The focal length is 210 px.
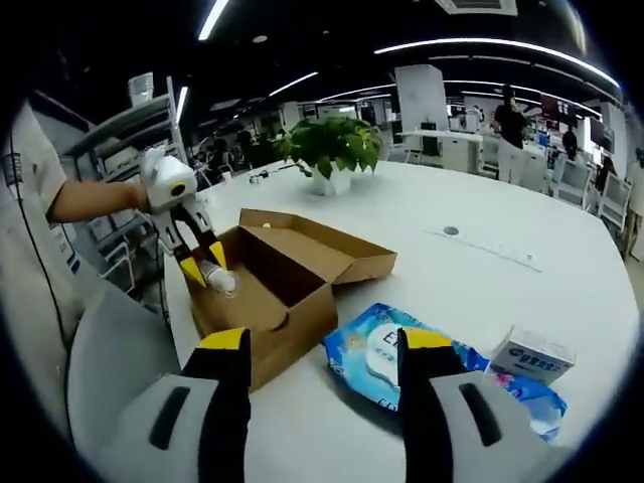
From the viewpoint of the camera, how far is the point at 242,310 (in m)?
0.339

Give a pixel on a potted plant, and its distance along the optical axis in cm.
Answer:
(332, 150), 63.9 cm

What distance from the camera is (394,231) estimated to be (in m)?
0.481

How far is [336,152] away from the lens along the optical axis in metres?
0.641

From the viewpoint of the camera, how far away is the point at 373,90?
4.825 meters

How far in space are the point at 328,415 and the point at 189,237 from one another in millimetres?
742

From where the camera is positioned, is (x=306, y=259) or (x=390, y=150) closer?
(x=306, y=259)

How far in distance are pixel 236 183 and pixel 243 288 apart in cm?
116.3

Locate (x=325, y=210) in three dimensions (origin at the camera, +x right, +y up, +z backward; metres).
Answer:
(0.007, 0.083, -0.650)

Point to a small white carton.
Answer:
(532,357)

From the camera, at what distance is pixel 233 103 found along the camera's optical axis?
476.0 cm

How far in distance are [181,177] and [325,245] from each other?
317mm

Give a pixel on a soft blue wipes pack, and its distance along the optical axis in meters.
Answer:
(386,354), 0.193 meters

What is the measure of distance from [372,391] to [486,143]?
10.288 ft

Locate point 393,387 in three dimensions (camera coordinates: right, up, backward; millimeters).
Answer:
(68, -144, -157)

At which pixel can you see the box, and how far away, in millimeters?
(302, 267), 280 millimeters

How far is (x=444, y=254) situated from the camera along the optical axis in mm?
377

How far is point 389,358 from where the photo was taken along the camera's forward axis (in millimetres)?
187

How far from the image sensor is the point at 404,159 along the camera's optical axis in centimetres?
255.9

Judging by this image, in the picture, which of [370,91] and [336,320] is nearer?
[336,320]

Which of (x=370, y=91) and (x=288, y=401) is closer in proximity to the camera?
(x=288, y=401)
